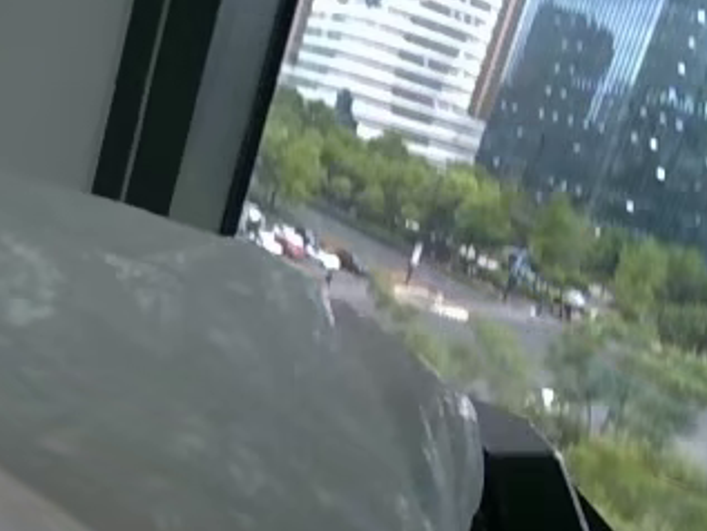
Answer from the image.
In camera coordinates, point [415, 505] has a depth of 6.7 centimetres.
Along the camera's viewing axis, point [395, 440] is 7.0 centimetres out.
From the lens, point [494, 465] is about 7.1 centimetres away.
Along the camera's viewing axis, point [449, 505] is 6.8 centimetres out.
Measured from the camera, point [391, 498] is 6.7 centimetres away.
